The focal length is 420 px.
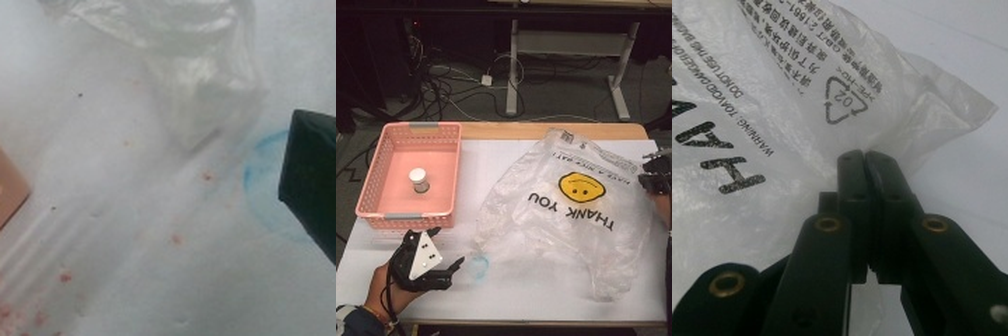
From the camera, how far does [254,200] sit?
16.2 cm

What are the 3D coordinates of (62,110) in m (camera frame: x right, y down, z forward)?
(-0.055, -0.030, 0.209)

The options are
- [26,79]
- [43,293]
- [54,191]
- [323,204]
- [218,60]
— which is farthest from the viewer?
[26,79]

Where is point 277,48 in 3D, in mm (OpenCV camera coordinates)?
(50, -56, 203)

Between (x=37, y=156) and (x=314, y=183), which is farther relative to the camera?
(x=37, y=156)

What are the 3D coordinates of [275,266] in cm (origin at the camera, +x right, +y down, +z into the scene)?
(3.6, 3.3, 14.8)

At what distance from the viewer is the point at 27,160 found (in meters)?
0.195

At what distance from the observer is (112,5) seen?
0.816 ft

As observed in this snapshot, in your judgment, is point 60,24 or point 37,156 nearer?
point 37,156

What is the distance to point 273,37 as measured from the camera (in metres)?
0.207

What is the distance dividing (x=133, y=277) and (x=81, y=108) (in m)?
0.093

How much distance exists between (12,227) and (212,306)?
90 mm

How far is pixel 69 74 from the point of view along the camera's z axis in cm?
22.3

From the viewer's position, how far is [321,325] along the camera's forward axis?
13.6cm

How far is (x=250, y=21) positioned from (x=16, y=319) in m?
0.176

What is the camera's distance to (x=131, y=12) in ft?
0.790

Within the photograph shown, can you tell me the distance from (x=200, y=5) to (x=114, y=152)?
0.336 feet

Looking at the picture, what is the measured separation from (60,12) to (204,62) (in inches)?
4.33

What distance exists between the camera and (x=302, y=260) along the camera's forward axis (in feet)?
0.484

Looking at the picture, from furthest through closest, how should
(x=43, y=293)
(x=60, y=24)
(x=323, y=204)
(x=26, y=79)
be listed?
(x=60, y=24) > (x=26, y=79) > (x=43, y=293) > (x=323, y=204)

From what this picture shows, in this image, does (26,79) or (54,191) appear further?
(26,79)

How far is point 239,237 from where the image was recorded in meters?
0.156

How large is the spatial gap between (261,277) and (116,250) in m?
0.054
